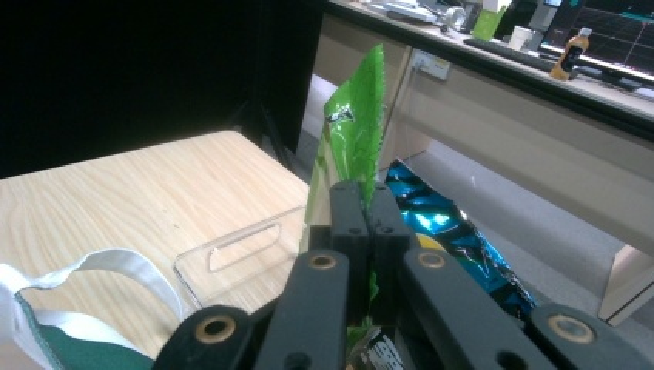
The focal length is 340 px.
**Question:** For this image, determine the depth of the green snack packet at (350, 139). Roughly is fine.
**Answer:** about 12 centimetres

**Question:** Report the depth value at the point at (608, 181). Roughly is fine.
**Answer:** about 113 centimetres

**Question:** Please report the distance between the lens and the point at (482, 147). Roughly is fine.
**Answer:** about 138 centimetres

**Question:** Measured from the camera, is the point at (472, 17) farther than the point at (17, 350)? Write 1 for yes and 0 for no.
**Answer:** 1

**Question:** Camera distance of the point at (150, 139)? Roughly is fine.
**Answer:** about 126 centimetres

